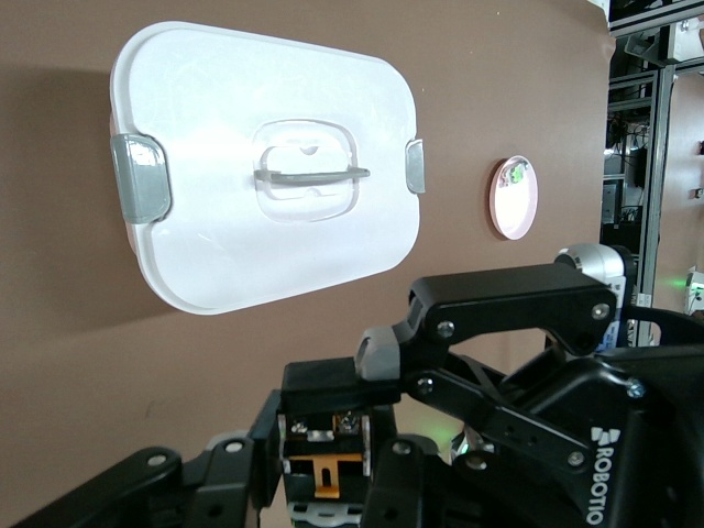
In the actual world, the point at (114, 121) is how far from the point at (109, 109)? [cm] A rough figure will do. roughly 15 cm
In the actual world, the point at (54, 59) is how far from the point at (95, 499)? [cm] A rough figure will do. roughly 45 cm
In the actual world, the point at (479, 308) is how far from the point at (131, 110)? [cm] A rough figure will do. roughly 29 cm
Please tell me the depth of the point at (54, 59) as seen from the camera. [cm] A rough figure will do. The camera is 40 cm from the point at (54, 59).
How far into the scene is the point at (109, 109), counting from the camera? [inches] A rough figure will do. The point at (109, 109) sits about 17 in away.
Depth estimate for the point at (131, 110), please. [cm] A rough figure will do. Roughly 31 cm.
